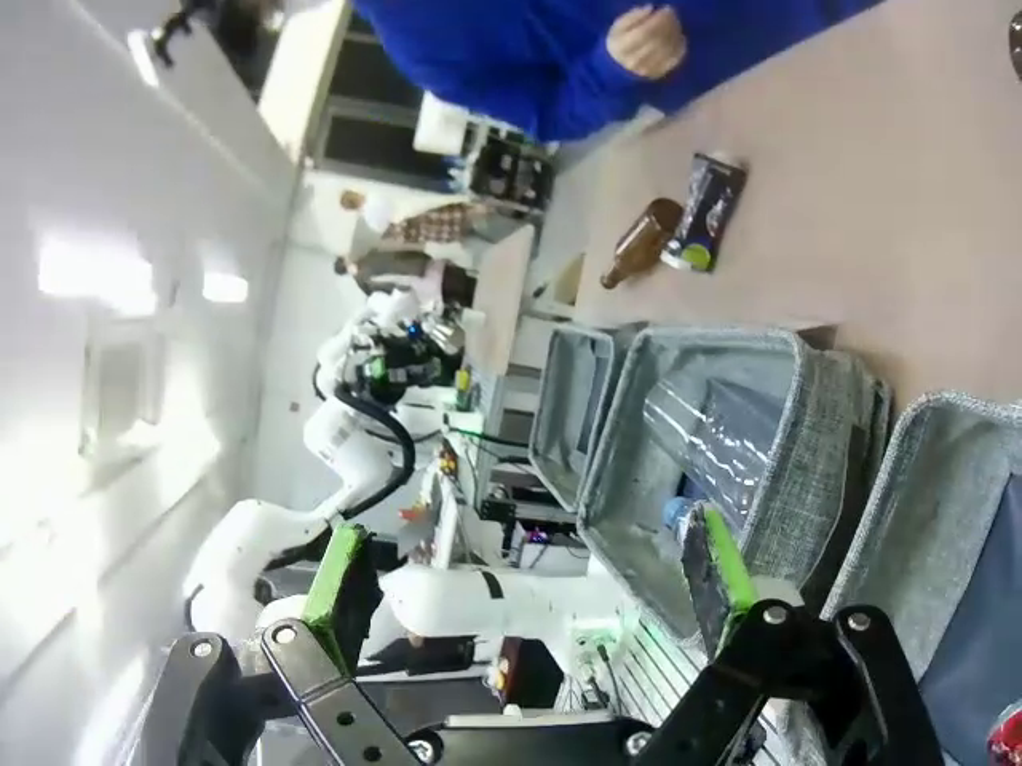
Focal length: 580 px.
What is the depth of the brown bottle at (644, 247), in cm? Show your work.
Real span ≈ 5.5 cm
Opposite edges: (627, 233), (659, 260)
Span in pixels = √((659 - 627)² + (260 - 233)²) = 42 px
Depth = focal length × real span / span in pixels = 580 × 5.5 / 42 = 76.0 cm
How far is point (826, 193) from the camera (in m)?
0.43
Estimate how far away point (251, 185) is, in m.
3.90
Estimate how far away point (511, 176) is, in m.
4.32
